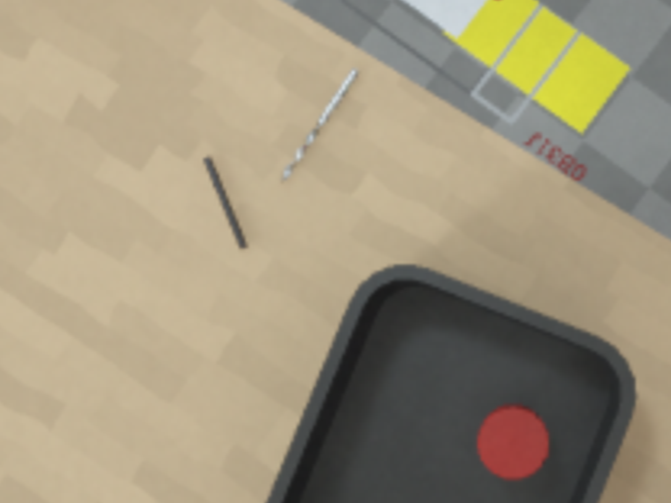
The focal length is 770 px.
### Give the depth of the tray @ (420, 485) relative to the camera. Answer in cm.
28.1

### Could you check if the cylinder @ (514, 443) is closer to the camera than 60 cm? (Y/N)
Y

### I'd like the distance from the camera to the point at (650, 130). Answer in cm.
28.3

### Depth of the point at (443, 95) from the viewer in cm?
30.4

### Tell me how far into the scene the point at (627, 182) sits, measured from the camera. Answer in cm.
28.2

